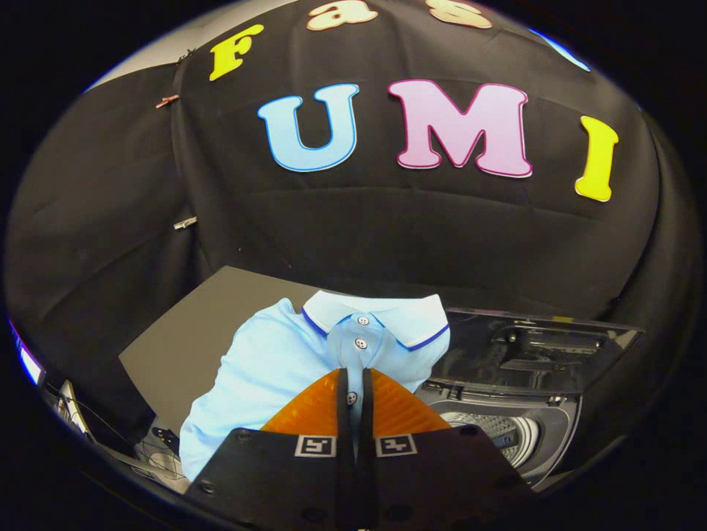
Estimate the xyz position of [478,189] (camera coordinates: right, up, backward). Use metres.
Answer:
(0.348, 0.249, -0.583)

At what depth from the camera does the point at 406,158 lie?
602 mm

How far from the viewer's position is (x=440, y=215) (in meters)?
0.668

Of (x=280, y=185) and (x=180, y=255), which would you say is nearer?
(x=280, y=185)

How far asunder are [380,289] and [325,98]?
30.62 inches

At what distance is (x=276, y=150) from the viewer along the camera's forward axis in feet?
2.240

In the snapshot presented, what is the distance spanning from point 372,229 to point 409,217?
129 millimetres

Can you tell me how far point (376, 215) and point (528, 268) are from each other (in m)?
0.544

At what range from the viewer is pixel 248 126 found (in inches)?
25.19

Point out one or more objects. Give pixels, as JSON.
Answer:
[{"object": "perforated metal drum", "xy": [496, 428]}, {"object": "washing machine", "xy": [543, 428]}, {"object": "light blue polo shirt", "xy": [280, 362]}]

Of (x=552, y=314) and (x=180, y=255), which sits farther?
(x=180, y=255)

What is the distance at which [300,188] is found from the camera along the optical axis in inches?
29.56

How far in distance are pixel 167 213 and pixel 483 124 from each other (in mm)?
1258

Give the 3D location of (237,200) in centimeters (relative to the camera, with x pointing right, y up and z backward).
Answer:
(-46.2, 30.3, -85.6)

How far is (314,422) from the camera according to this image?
7.8cm

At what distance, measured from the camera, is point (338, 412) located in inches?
3.40

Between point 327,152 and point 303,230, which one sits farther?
point 303,230

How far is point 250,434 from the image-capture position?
0.059m
